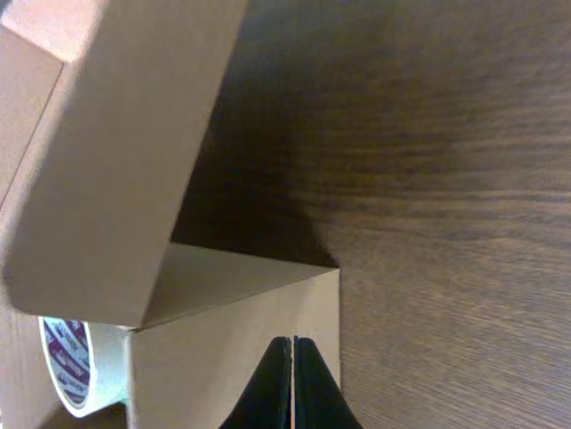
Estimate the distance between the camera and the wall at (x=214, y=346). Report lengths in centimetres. 13.7 cm
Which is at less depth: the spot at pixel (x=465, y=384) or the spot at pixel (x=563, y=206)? The spot at pixel (x=563, y=206)
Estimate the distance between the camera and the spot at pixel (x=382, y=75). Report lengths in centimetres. 15.7 cm
